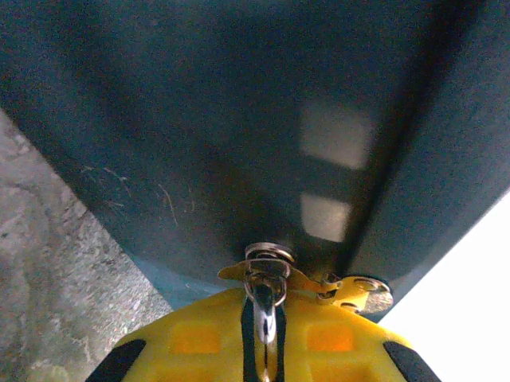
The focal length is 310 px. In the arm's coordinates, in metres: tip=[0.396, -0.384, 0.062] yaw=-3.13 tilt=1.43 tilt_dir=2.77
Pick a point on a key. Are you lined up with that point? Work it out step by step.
Key: pixel (275, 276)
Where the gripper would land if it went straight down: (132, 289)
Offset right in the picture ≈ -0.005 m (as if seen from straight overhead; perspective puts the point's pixel right of the landing spot)
Offset up in the picture ≈ 0.029 m
Picture right, in the arm's axes = (cos(yaw), sin(yaw)) = (cos(-3.13), sin(-3.13)) = (-1.000, -0.012)
Picture up, in the arm's axes = (-sin(yaw), cos(yaw)) = (0.012, -1.000)
Move = offset right × picture right + offset up × picture up = -0.005 × (-1.000, -0.012) + 0.029 × (0.012, -1.000) = (0.005, -0.029) m
New position = tip + move = (0.396, -0.384) + (0.005, -0.029) = (0.401, -0.413) m
Length of the move = √(0.005² + (-0.029)²) = 0.029 m
Lined up (within 0.02 m)? 0.029 ≥ 0.02, so no
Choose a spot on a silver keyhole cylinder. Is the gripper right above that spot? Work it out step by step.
Silver keyhole cylinder: pixel (268, 253)
Where the gripper would land if it went straight down: (132, 289)
Offset right in the picture ≈ -0.001 m
Offset up in the picture ≈ 0.032 m
Picture right, in the arm's axes = (cos(yaw), sin(yaw)) = (cos(-3.13), sin(-3.13)) = (-1.000, -0.012)
Picture up, in the arm's axes = (-sin(yaw), cos(yaw)) = (0.012, -1.000)
Move = offset right × picture right + offset up × picture up = -0.001 × (-1.000, -0.012) + 0.032 × (0.012, -1.000) = (0.001, -0.032) m
New position = tip + move = (0.396, -0.384) + (0.001, -0.032) = (0.397, -0.416) m
Length of the move = √(0.001² + (-0.032)²) = 0.032 m
Lined up (within 0.02 m)? 0.032 ≥ 0.02, so no
